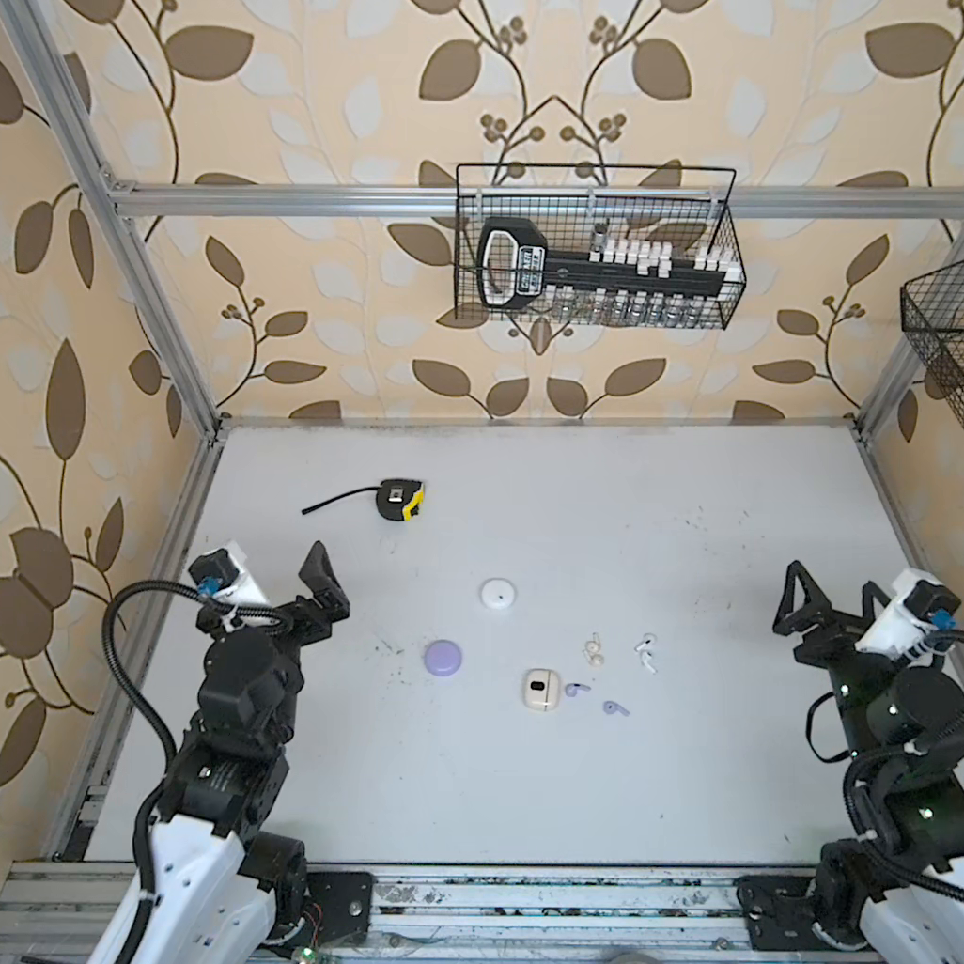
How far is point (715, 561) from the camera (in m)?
1.05
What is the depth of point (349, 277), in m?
1.04
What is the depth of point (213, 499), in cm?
113.7
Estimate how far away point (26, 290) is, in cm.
80.9
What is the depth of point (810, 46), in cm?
80.3
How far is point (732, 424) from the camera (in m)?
1.24
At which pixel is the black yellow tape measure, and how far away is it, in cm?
(395, 499), 107.7 cm
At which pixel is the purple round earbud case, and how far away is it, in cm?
(442, 658), 94.0 cm
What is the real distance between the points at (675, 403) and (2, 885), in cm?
115.3
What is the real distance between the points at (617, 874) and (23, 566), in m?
0.76
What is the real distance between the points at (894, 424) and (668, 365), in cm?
41.0
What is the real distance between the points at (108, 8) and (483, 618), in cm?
86.8
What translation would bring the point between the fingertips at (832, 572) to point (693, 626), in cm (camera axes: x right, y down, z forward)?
-8.4, 10.2, 22.9
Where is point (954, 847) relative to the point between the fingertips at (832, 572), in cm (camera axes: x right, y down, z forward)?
0.3, 19.7, -19.3
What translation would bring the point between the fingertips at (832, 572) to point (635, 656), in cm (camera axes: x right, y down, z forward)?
-17.3, 13.6, 19.6
